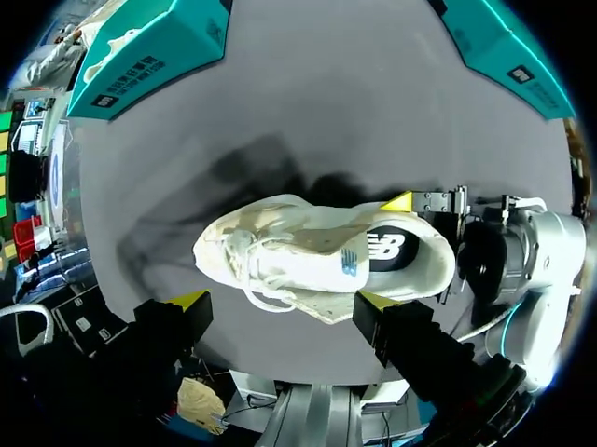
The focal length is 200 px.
the spot at pixel (145, 292) depth value: 14.0 inches.
the sneaker located at (308, 250) depth: 5.8 inches.
depth reading for the spot at pixel (318, 106): 8.4 inches.
less depth (the spot at pixel (168, 229) vs the spot at pixel (360, 318)): The spot at pixel (360, 318).
the spot at pixel (250, 82) range from camera: 8.7 inches.
the spot at pixel (256, 360) distance to camera: 12.8 inches.
the spot at pixel (278, 196) range from camera: 9.4 inches.
measured distance the sneaker located at (308, 250) to the spot at pixel (256, 360): 12.8 inches.
